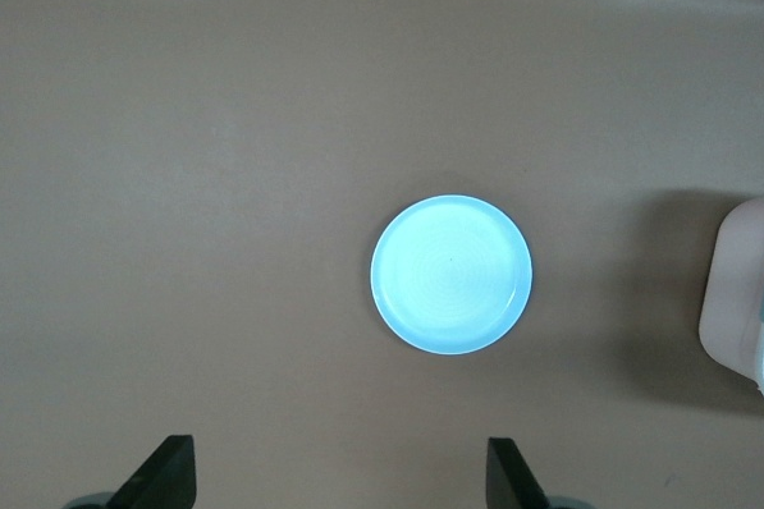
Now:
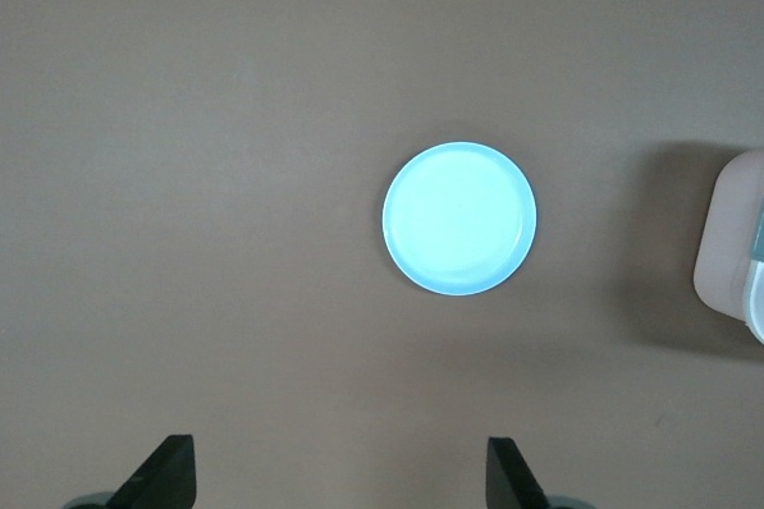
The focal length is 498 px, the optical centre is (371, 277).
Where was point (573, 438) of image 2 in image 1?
[578, 500]
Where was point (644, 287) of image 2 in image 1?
[647, 340]
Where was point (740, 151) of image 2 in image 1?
[743, 199]
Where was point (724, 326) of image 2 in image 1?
[734, 380]
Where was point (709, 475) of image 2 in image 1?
out of view
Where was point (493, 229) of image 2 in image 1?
[487, 283]
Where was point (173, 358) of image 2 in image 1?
[154, 422]
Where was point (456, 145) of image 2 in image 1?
[446, 198]
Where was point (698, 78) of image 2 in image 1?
[695, 124]
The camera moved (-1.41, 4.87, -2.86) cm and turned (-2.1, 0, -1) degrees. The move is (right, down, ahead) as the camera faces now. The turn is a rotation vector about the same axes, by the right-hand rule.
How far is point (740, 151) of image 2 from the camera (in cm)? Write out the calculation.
Same point in image 1: (743, 199)
Lens distortion: small
With the camera's turn undone = (743, 199) rotated by (2.1, 0, 1) degrees = (747, 187)
Disparity in y = 187 − 151 = 36 px
Pixels from centre = 187 − 277 = -90 px
Depth = (focal length × move down − pixels from centre × move ahead) / disparity = (498 × 4.87 − (-90) × (-2.86)) / 36 = (2425.26 − 257.4) / 36 = 2167.86 / 36 = 60.2 cm
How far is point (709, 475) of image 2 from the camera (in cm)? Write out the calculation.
Same point in image 1: out of view, so can't triangulate
Estimated depth ≈ 65.6 cm
